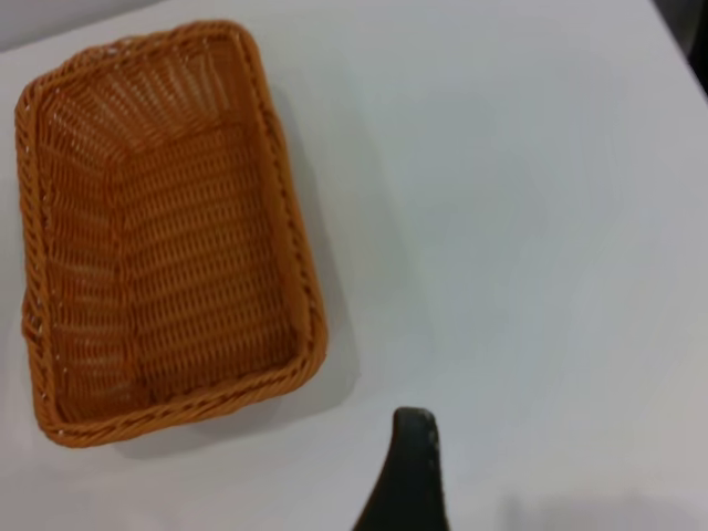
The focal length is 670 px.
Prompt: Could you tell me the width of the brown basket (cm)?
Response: 19.4

